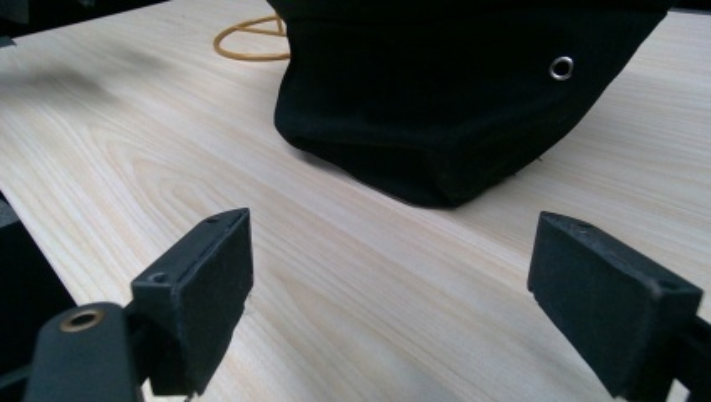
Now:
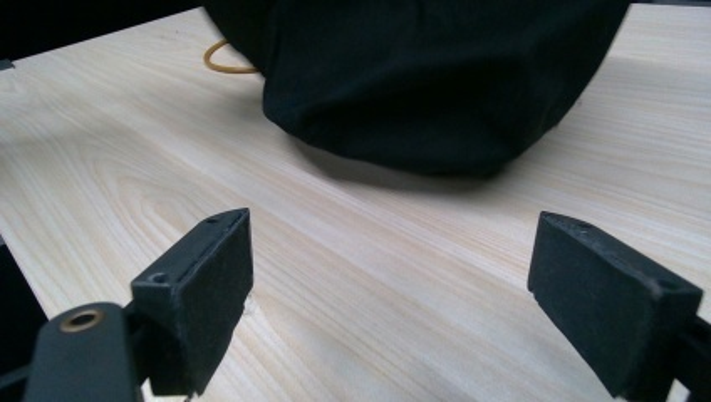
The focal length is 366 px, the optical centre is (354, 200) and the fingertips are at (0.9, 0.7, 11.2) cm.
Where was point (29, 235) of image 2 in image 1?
[46, 214]
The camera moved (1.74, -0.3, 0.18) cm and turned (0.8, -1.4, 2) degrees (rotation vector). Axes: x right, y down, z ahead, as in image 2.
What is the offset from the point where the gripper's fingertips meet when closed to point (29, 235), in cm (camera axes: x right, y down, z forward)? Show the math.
In image 1: (46, 214)
Lens distortion: small
Without the rotation = (46, 214) rotated by (-0.8, 1.4, -2) degrees = (61, 229)
Shift in x = 61 − 29 = 32 px
Pixels from centre = 61 − 354 = -293 px
Depth = (focal length × move right − pixels from centre × move ahead) / shift = (366 × 1.74 − (-293) × 0.18) / 32 = (636.84 − (-52.74)) / 32 = 689.58 / 32 = 21.5 cm
Right of the camera ≈ -19.3 cm
Down from the camera ≈ 2.1 cm
Offset = (right, down, depth) − fingertips = (-19.3, 2.1, 21.5) − (0.9, 0.7, 11.2) = (-20.2, 1.4, 10.3) cm
Is that point where the fingertips would close? no
